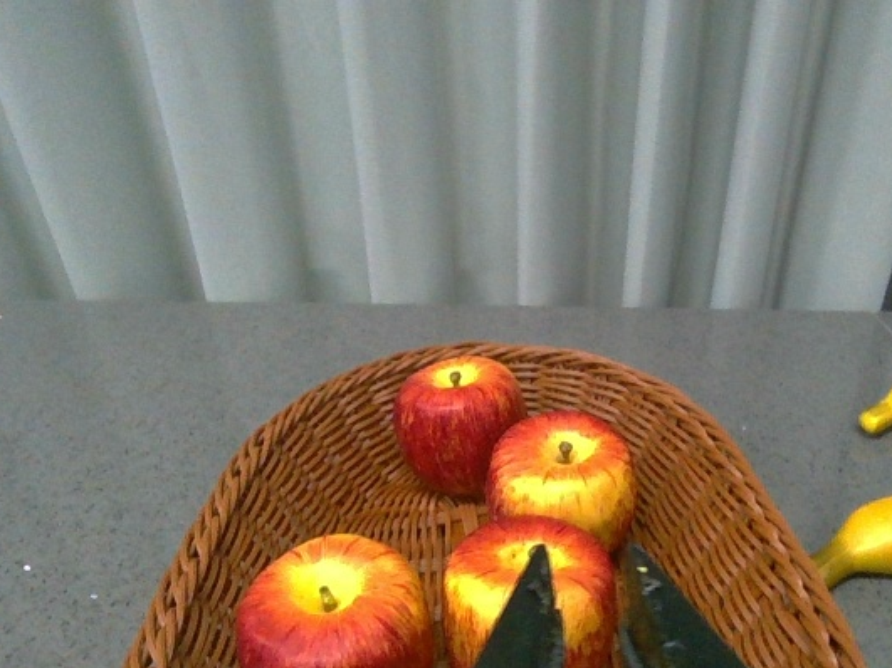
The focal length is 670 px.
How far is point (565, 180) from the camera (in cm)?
58.9
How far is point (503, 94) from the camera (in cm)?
56.9
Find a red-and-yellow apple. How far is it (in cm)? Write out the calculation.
Location: (560, 465)
Edges: (493, 451), (635, 492)
Span in pixels = √((635 - 493)² + (492 - 451)²) = 148 px
Physical span ≈ 6.7 cm
Depth = focal length · physical span / span in pixels = 670 · 6.7 / 148 = 30.3 cm
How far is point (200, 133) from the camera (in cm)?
56.5
